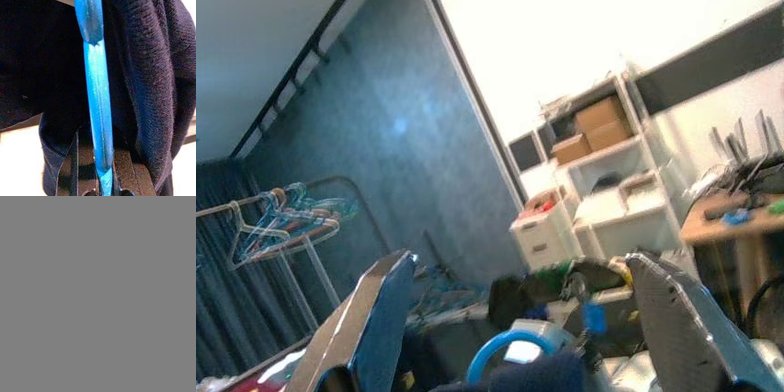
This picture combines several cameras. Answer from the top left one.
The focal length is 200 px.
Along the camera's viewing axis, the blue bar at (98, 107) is 0.059 meters out.
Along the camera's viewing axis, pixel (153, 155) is 0.080 meters out.
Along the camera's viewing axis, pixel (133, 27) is 0.063 meters out.
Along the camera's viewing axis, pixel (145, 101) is 0.072 meters out.
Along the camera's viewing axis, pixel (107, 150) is 0.065 meters out.
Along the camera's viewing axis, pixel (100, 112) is 0.060 meters out.
